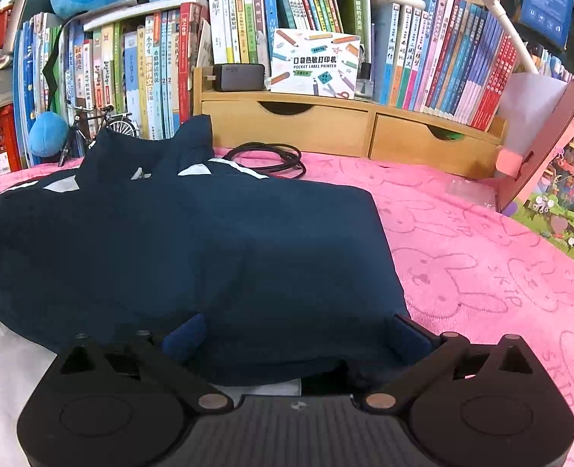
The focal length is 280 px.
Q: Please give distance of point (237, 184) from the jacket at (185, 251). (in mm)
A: 77 millimetres.
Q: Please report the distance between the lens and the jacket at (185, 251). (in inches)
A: 6 inches.
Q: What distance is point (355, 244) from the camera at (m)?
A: 0.17 metres.
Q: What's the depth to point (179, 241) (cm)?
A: 17 centimetres.
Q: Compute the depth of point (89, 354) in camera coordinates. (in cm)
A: 7 centimetres.
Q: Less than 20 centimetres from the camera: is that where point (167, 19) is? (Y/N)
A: N.
